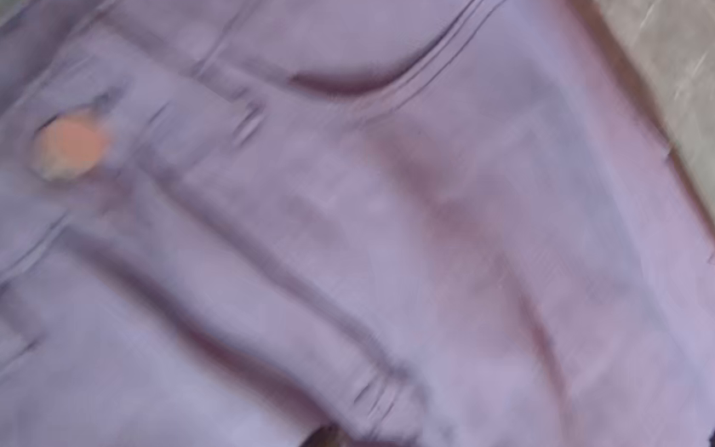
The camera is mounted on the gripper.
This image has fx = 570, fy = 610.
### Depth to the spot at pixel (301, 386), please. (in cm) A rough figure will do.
I'd say 26 cm.

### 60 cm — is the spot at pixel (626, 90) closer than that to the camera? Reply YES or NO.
YES

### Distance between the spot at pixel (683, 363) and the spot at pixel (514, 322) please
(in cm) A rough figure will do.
About 11 cm apart.

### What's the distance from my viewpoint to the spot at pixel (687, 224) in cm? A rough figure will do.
The camera is 27 cm from the spot at pixel (687, 224).

